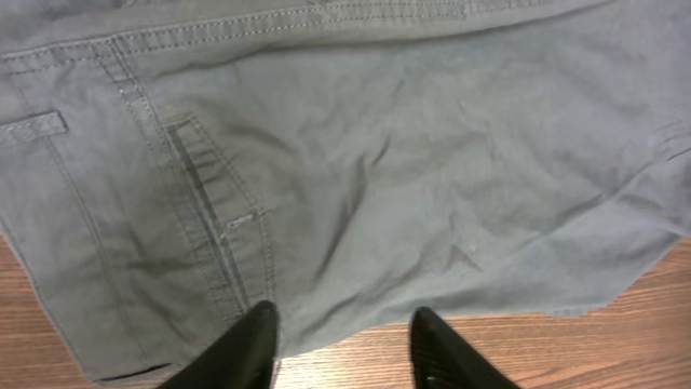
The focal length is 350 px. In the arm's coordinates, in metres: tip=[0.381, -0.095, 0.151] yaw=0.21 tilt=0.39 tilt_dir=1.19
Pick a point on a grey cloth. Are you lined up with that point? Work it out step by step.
Grey cloth: pixel (358, 161)
Going straight down, the gripper lands at: (296, 216)
Offset right in the picture ≈ 0.044 m
Offset up in the picture ≈ 0.038 m
Picture right, in the arm's axes = (cos(yaw), sin(yaw)) = (cos(0.21), sin(0.21)) = (0.978, 0.208)
Picture up, in the arm's axes = (-sin(yaw), cos(yaw)) = (-0.208, 0.978)
Move = offset right * picture right + offset up * picture up = 0.044 * (0.978, 0.208) + 0.038 * (-0.208, 0.978) = (0.035, 0.046) m
Goal = tip + move = (0.381, -0.095) + (0.035, 0.046) = (0.416, -0.049) m
Distance to move = sqrt(0.035^2 + 0.046^2) = 0.058 m
Lined up (within 0.02 m)? 0.058 >= 0.02, so no
